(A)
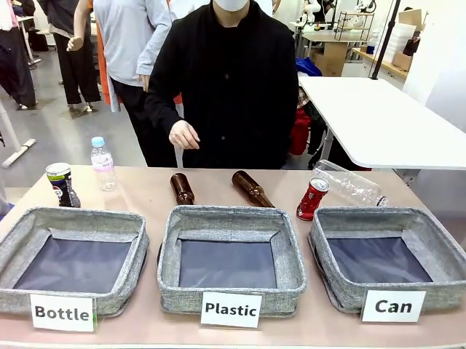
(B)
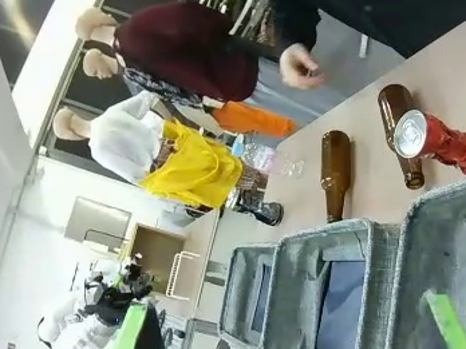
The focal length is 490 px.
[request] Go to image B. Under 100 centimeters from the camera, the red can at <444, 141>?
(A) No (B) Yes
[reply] (B)
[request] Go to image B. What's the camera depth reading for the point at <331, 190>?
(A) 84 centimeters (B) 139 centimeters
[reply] (A)
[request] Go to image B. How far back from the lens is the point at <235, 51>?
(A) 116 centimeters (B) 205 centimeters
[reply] (B)
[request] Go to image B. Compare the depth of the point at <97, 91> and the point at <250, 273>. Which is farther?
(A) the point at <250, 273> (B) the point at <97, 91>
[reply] (B)
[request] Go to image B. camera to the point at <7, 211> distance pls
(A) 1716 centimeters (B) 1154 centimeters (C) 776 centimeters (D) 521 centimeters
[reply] (D)
